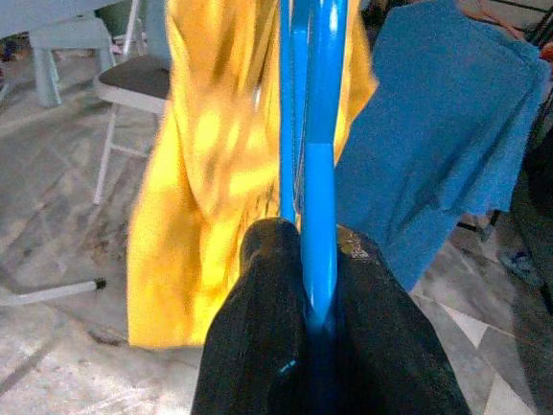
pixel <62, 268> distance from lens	99.0 centimetres.
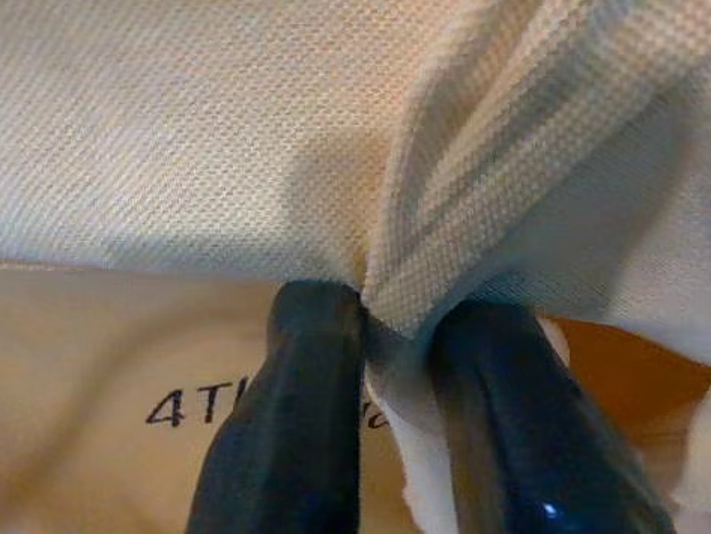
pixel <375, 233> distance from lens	7.6 centimetres.
